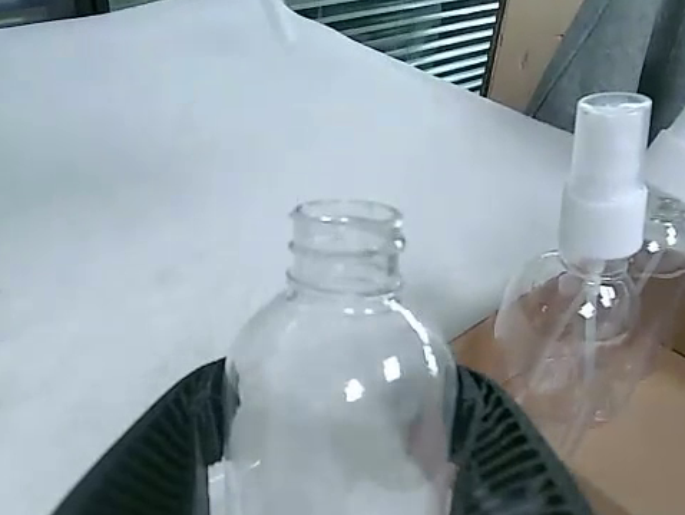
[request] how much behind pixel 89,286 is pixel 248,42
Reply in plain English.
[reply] The camera's distance to pixel 248,42 is greater than its distance to pixel 89,286 by 30.0 cm.
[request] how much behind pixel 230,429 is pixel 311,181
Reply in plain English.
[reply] The camera's distance to pixel 311,181 is greater than its distance to pixel 230,429 by 29.3 cm.
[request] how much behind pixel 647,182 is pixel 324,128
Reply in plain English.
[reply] The camera's distance to pixel 324,128 is greater than its distance to pixel 647,182 by 26.0 cm.
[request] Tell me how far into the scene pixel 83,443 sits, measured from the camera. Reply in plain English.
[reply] Pixel 83,443 appears at a camera distance of 23.8 cm.
